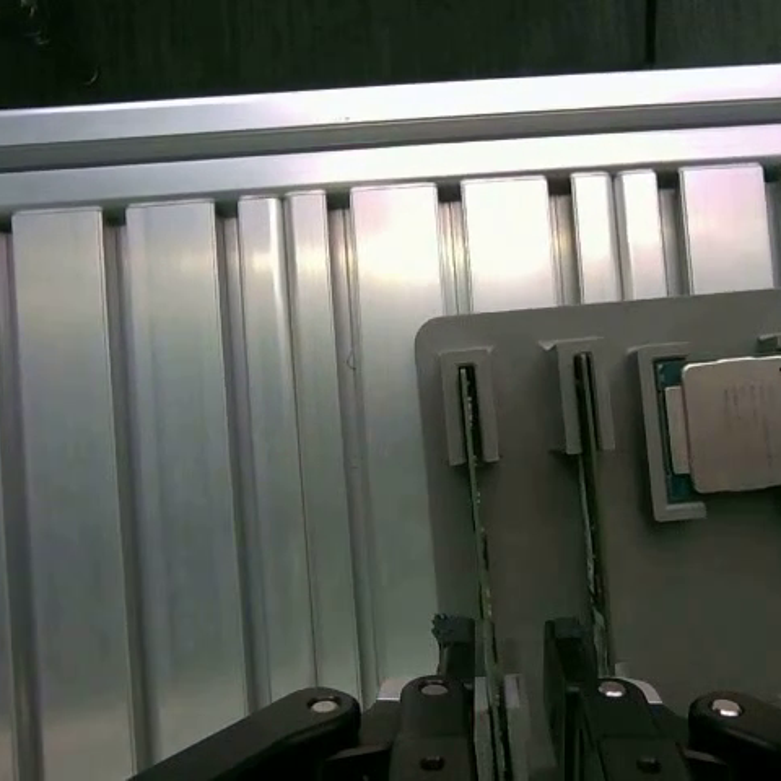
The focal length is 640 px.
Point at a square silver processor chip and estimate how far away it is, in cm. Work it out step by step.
Location: (742, 405)
Endpoints: (737, 358), (749, 491)
Apparent size = √((749 − 737)² + (491 − 358)²) = 134 px
True size ≈ 4.3 cm
Depth = focal length × true size ÷ apparent size = 640 × 4.3 ÷ 134 = 20.5 cm
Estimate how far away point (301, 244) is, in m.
0.226
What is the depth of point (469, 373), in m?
0.199
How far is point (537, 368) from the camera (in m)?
0.221
